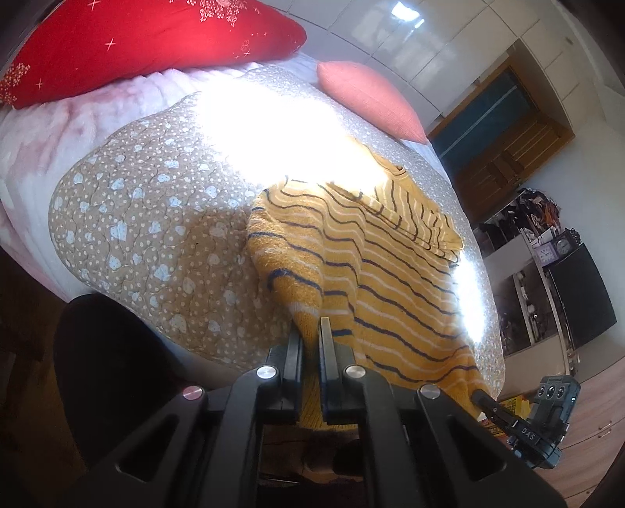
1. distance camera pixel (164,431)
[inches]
1.8 inches
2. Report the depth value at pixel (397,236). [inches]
14.1 inches
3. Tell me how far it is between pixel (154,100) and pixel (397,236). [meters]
0.451 meters
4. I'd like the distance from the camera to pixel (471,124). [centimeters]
232.0 centimeters
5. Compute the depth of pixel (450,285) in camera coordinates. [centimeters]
38.7 centimeters
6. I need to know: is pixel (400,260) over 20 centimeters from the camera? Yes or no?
yes
